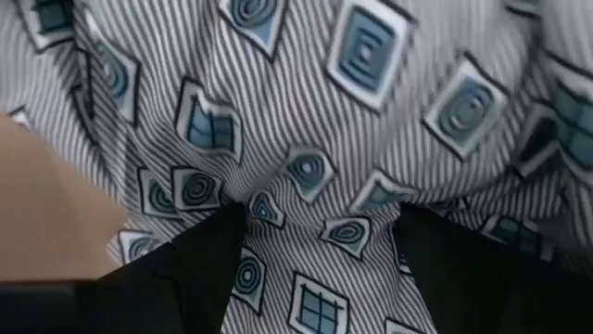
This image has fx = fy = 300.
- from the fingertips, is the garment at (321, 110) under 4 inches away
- yep
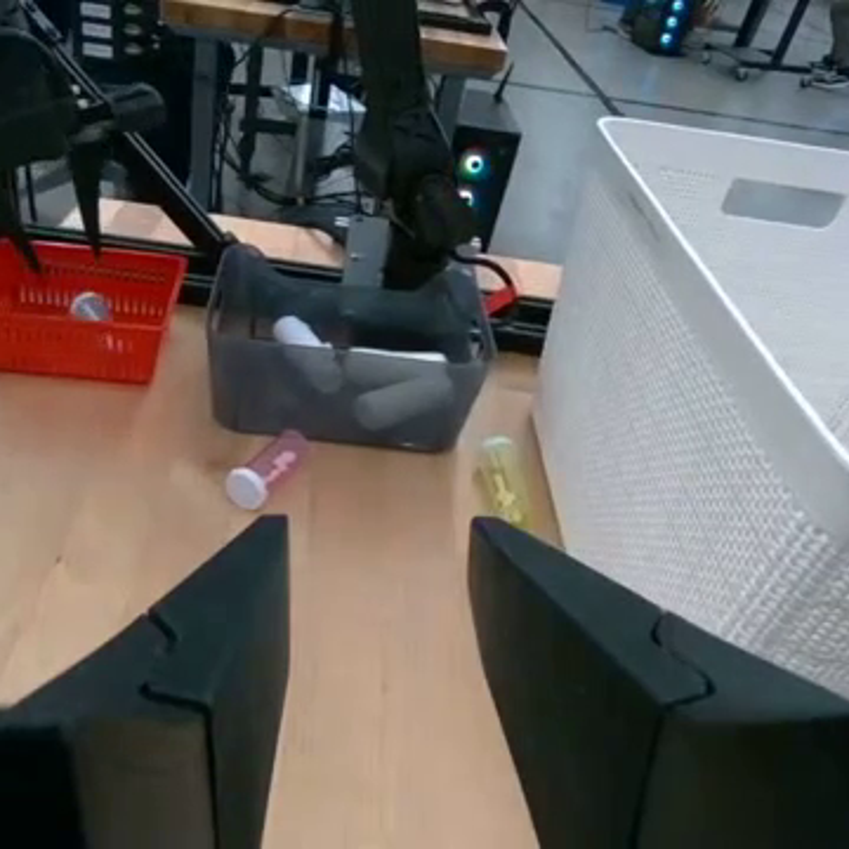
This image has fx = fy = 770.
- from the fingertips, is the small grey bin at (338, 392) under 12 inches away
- nope
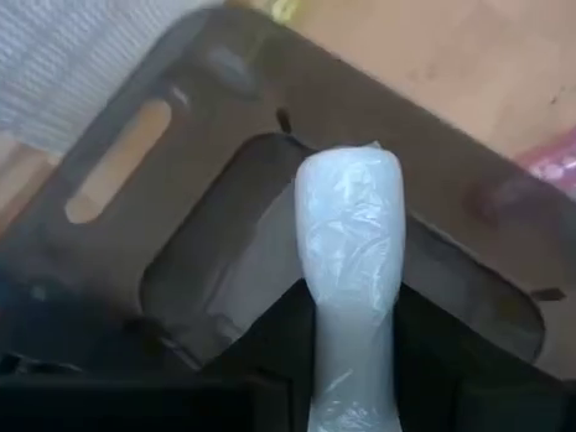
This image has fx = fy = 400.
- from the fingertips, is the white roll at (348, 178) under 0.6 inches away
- nope
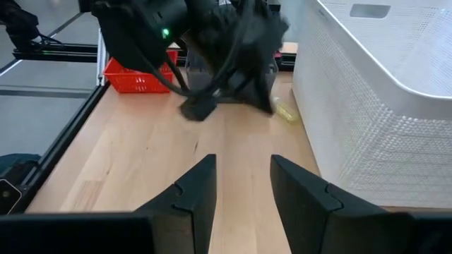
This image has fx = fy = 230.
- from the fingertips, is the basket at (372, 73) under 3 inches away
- nope
